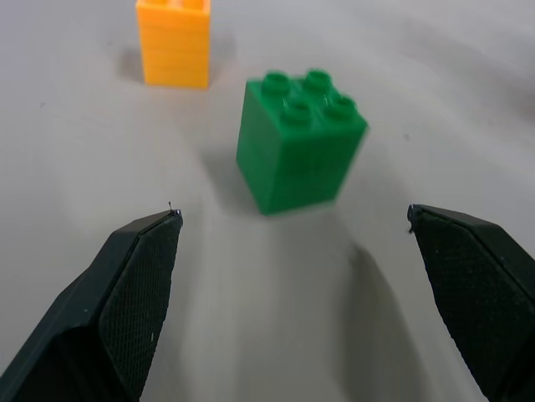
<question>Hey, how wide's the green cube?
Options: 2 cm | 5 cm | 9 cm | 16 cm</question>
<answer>5 cm</answer>
